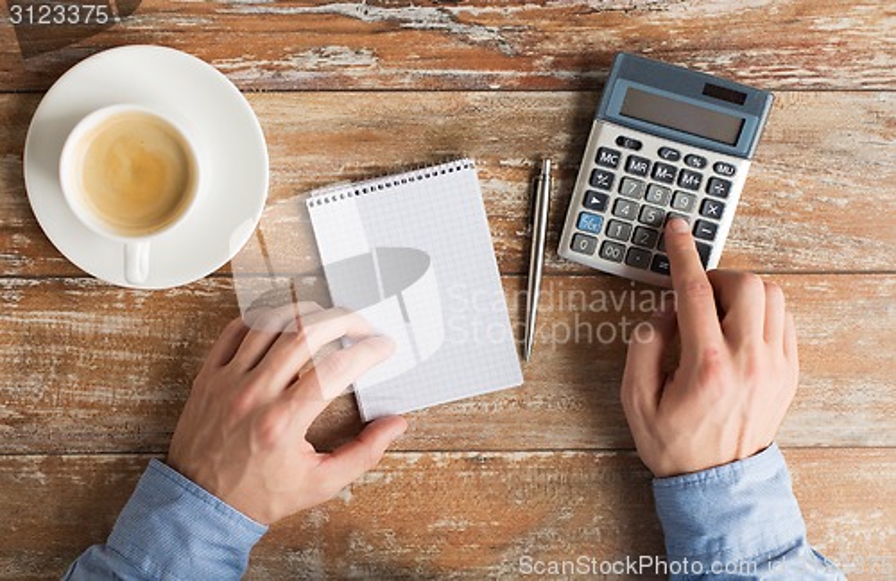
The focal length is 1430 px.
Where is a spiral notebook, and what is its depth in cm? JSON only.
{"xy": [420, 284], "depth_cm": 94.0}
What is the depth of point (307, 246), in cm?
94.2
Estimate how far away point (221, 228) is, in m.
0.904
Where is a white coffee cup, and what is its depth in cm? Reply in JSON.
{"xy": [131, 178], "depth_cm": 89.6}
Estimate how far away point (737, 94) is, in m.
0.906
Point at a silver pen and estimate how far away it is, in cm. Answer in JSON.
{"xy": [536, 253], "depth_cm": 93.2}
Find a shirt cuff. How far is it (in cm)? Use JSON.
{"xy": [730, 511], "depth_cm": 90.5}
